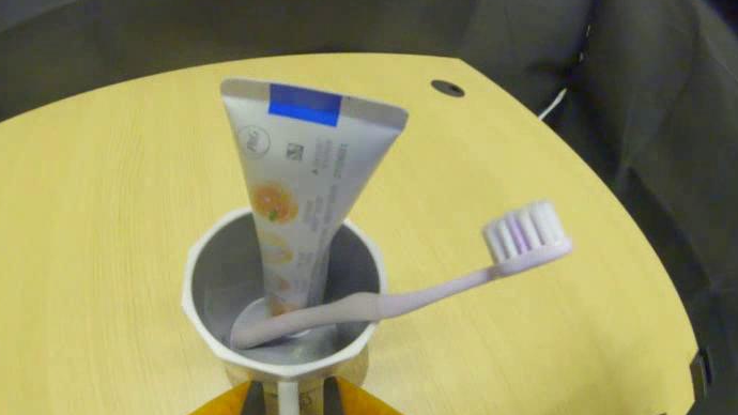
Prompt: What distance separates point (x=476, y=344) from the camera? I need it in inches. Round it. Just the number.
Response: 9

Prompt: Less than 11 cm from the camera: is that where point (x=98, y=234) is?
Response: no

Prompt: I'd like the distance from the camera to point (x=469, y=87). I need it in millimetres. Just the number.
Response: 540

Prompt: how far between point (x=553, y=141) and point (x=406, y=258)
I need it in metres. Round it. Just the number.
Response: 0.38

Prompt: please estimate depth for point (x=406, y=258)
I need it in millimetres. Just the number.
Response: 279

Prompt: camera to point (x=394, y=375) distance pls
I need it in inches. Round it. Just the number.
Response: 8

